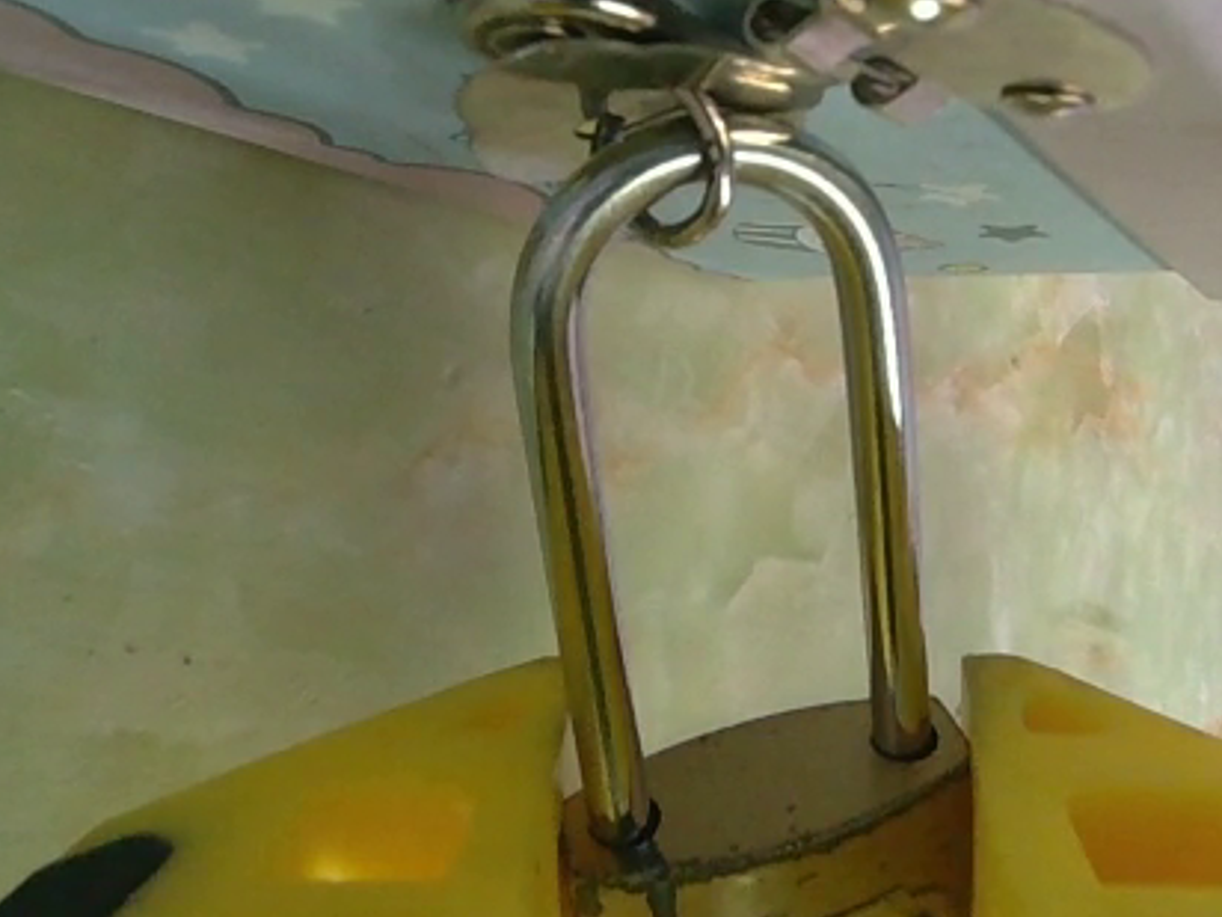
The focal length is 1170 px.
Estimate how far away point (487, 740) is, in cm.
7.7
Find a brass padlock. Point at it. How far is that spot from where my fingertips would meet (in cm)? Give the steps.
Where the fingertips would meet: at (766, 651), depth ≈ 9.5 cm
Brass padlock: at (775, 859), depth ≈ 7.3 cm
Forward = object depth - fingertip depth = 7.3 - 9.5 = -2.2 cm
Right of the fingertips ≈ 0.0 cm
Down from the fingertips ≈ 0.6 cm
Total distance = √(forward² + right² + down²) = √((-2.2)² + 0.0² + 0.6²) = 2.3 cm
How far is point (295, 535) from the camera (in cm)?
9.8
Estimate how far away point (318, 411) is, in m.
0.100
